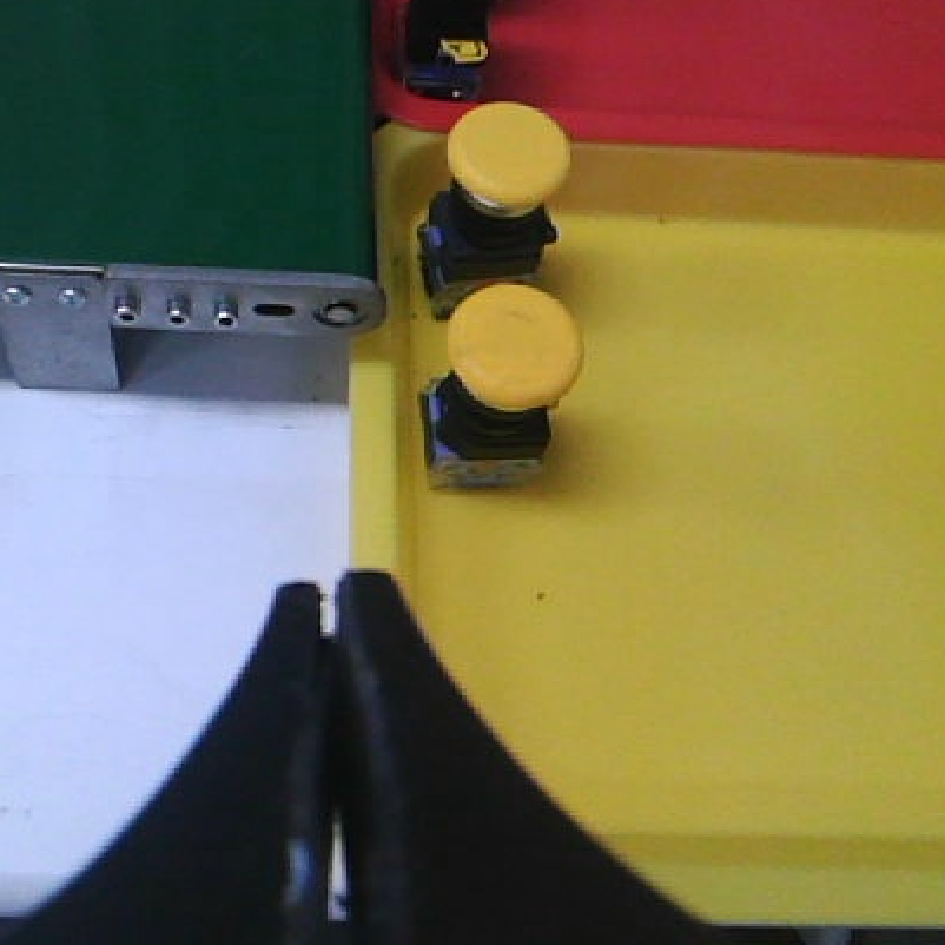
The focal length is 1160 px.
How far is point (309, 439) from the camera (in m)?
0.382
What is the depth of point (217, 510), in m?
0.368
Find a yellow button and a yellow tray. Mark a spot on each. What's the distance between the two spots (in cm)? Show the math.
Yellow button: at (514, 342), depth ≈ 31.5 cm
Yellow tray: at (771, 625), depth ≈ 35.7 cm
Difference across the image ≈ 12.1 cm
Depth difference = 35.7 - 31.5 = 4.2 cm
Total distance = √(difference across the image² + depth difference²) = √(12.1² + 4.2²) = 12.8 cm
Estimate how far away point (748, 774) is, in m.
0.335
